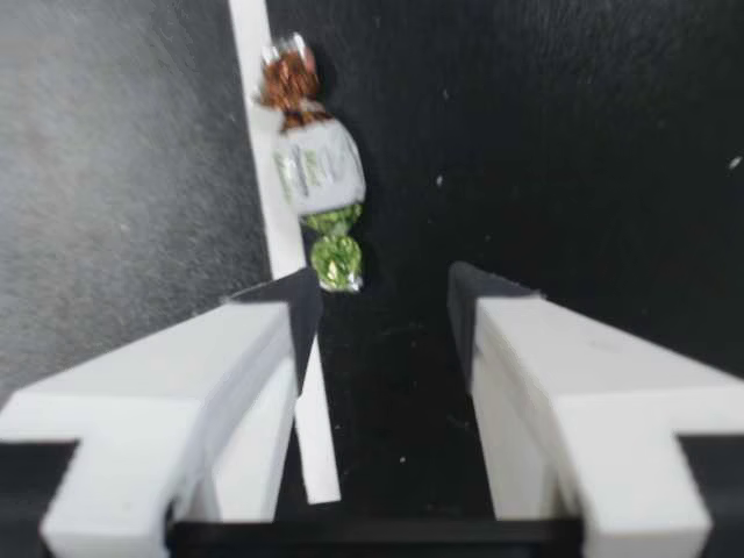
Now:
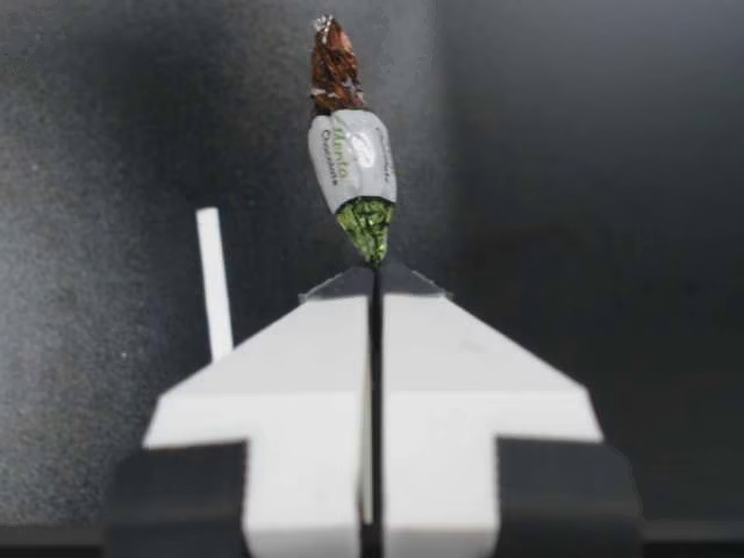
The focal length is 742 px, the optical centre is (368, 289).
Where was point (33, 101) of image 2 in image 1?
out of view
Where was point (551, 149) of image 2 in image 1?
out of view
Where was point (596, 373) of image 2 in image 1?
out of view
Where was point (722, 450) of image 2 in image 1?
out of view
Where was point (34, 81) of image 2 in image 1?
out of view
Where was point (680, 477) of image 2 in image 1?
out of view
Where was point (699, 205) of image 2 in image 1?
out of view
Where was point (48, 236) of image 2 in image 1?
out of view
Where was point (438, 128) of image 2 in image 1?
out of view
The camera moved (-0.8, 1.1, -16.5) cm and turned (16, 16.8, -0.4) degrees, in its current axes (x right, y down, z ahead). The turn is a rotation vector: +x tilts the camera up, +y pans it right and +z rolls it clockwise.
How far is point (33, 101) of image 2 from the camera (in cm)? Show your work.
In image 1: out of view, so can't triangulate
Depth ≈ 31.1 cm
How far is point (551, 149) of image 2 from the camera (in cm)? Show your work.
In image 1: out of view, so can't triangulate
Depth ≈ 36.7 cm
